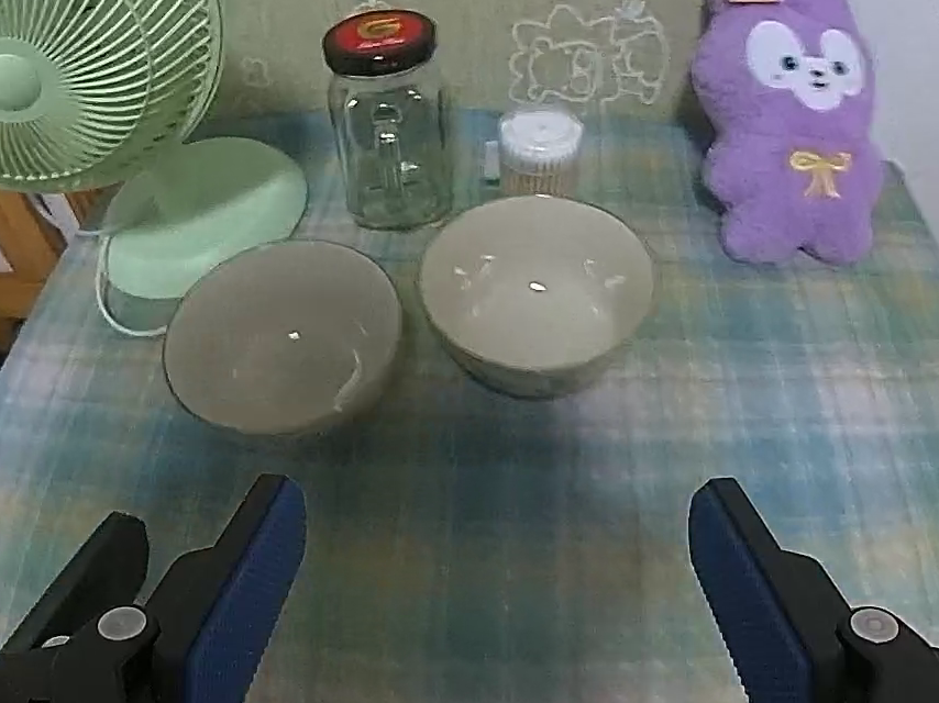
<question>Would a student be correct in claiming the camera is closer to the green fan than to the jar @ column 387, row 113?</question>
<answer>Yes</answer>
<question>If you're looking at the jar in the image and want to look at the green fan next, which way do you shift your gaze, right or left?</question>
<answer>Left</answer>
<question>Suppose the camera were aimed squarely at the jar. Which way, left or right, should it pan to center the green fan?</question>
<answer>Left</answer>
